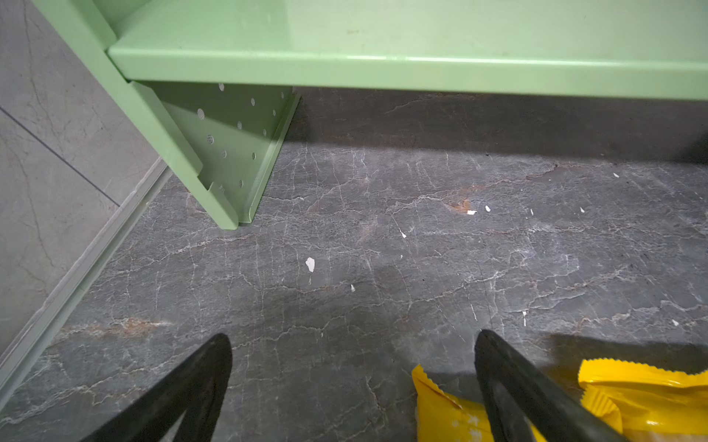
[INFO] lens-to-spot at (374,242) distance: 18.5 centimeters
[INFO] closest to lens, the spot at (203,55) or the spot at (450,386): the spot at (203,55)
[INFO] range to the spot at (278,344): 14.9 centimeters
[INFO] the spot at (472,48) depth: 8.3 centimeters
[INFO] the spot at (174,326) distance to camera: 15.6 centimeters
